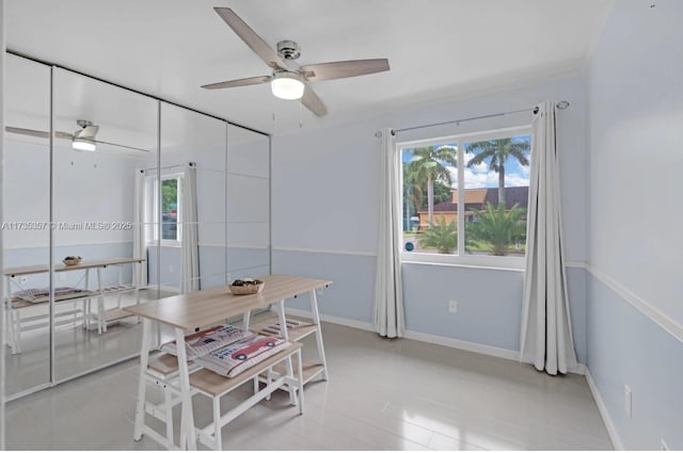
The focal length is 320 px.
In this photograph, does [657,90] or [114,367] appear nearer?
[657,90]

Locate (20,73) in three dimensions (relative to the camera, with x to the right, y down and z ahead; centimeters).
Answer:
(-236, -113, 237)

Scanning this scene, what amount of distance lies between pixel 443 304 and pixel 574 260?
1192 mm

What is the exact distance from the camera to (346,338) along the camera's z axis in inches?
137

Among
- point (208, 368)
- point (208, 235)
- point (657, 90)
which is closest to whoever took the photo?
point (657, 90)

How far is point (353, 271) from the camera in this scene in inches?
152

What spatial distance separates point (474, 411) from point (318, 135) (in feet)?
10.8

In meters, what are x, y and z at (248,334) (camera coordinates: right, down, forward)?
(-0.63, 0.73, 2.16)

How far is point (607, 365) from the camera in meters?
1.99

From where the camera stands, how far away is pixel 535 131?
274 cm

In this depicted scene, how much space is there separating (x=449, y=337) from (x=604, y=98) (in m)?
2.34

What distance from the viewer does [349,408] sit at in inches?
85.8

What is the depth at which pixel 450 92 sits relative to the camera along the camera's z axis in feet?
9.93

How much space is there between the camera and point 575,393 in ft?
7.67

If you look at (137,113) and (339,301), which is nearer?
(137,113)

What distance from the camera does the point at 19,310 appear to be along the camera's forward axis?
7.89ft

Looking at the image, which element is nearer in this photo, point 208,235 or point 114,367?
point 114,367

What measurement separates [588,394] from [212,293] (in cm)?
278

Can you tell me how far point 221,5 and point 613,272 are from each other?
2.69 m

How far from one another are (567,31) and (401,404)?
8.86 feet

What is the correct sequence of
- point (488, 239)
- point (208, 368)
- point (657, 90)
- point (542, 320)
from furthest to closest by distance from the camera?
point (488, 239), point (542, 320), point (208, 368), point (657, 90)

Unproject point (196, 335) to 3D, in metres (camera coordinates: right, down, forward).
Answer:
(-0.94, 0.71, 2.09)

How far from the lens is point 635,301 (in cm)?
148
